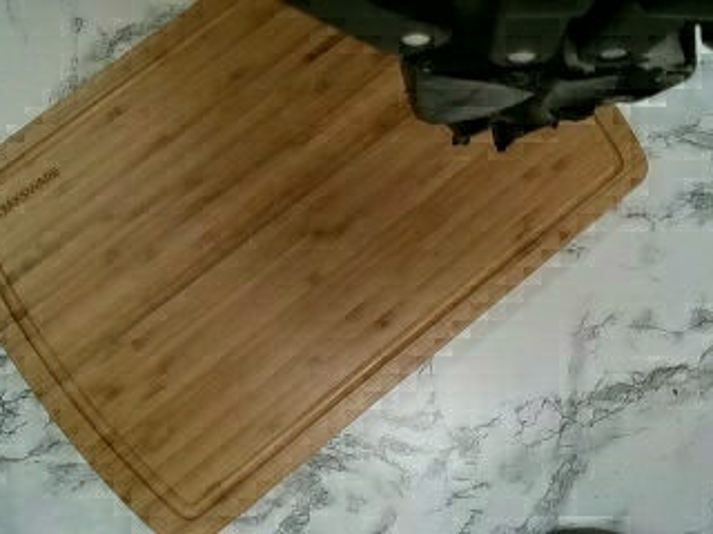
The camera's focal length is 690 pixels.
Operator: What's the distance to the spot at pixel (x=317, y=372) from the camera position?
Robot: approx. 44.1 cm
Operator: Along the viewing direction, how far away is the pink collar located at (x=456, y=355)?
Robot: not in frame
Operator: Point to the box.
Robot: not visible
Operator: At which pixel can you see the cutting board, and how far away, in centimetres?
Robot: (x=250, y=268), 45.3 cm
